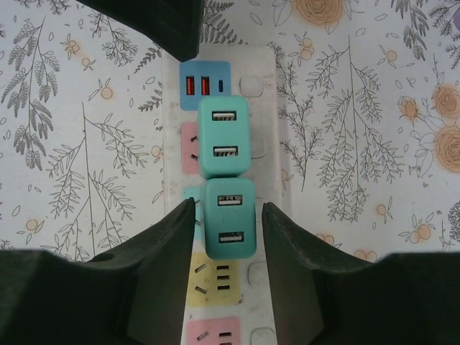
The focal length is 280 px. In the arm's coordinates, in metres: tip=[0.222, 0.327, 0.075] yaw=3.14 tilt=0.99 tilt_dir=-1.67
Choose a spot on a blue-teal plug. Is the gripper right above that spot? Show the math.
Blue-teal plug: at (227, 199)
Spot straight below the gripper: (228, 207)
Offset right in the image ≈ -0.001 m
Offset up in the image ≈ 0.005 m
Image right, in the arm's axes = (cos(yaw), sin(yaw)) = (cos(3.14), sin(3.14)) = (-1.000, 0.002)
Image up, in the arm's axes = (-sin(yaw), cos(yaw)) = (-0.002, -1.000)
Move = offset right * image right + offset up * image up = -0.001 * (-1.000, 0.002) + 0.005 * (-0.002, -1.000) = (0.001, -0.005) m
Goal = tip + move = (0.222, 0.327) + (0.001, -0.005) = (0.223, 0.322) m
Length of the move = sqrt(0.001^2 + (-0.005)^2) = 0.005 m
Lined up (within 0.02 m)? 0.005 < 0.02, so yes
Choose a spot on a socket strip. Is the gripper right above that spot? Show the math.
Socket strip: at (253, 62)
Spot straight below the gripper: (228, 207)
Offset right in the image ≈ 0.021 m
Offset up in the image ≈ 0.099 m
Image right, in the arm's axes = (cos(yaw), sin(yaw)) = (cos(3.14), sin(3.14)) = (-1.000, 0.002)
Image up, in the arm's axes = (-sin(yaw), cos(yaw)) = (-0.002, -1.000)
Move = offset right * image right + offset up * image up = 0.021 * (-1.000, 0.002) + 0.099 * (-0.002, -1.000) = (-0.021, -0.099) m
Goal = tip + move = (0.222, 0.327) + (-0.021, -0.099) = (0.201, 0.228) m
Length of the move = sqrt((-0.021)^2 + (-0.099)^2) = 0.101 m
Lined up (within 0.02 m)? 0.101 >= 0.02, so no
